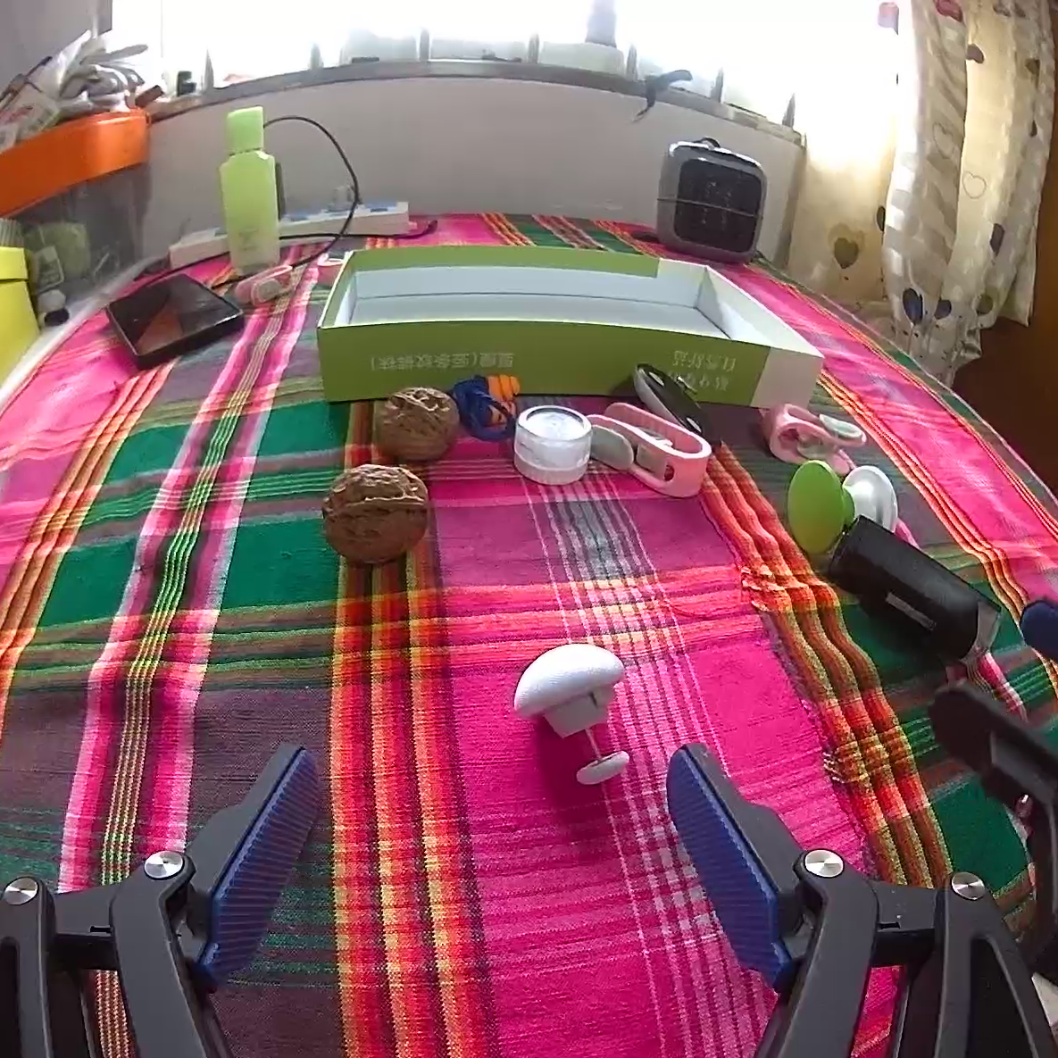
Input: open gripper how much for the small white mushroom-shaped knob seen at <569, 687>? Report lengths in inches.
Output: I'd say 0.8 inches.
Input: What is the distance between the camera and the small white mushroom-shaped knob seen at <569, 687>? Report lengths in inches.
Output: Looks like 4.5 inches.
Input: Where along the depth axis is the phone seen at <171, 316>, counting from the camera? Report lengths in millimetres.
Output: About 287 millimetres.
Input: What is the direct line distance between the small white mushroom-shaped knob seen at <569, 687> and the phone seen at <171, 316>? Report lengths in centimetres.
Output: I get 35.8 centimetres.
